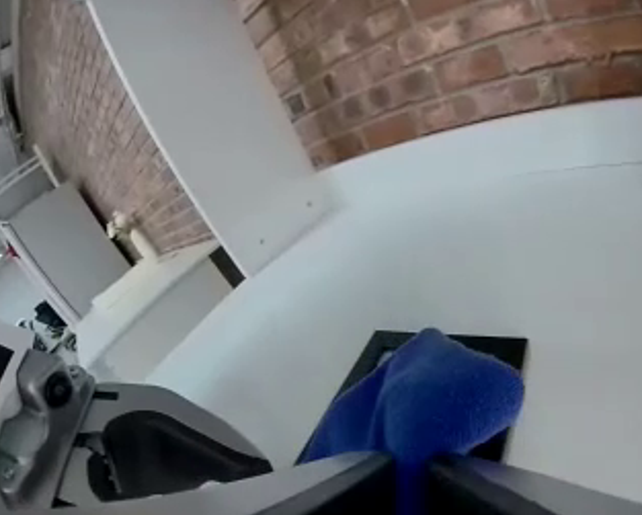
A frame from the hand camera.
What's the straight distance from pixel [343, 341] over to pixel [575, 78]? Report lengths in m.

~0.458 meters.

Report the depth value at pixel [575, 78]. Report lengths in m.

~0.311 meters.

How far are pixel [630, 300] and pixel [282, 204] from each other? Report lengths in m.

~0.535 meters.

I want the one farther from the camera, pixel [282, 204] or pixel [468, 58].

Pixel [282, 204].

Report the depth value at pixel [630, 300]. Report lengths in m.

~0.132 meters.

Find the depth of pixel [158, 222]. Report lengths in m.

~1.553 meters.

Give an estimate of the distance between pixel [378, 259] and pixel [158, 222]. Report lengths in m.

~1.492 meters.

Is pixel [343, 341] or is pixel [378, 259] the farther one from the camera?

Pixel [378, 259].

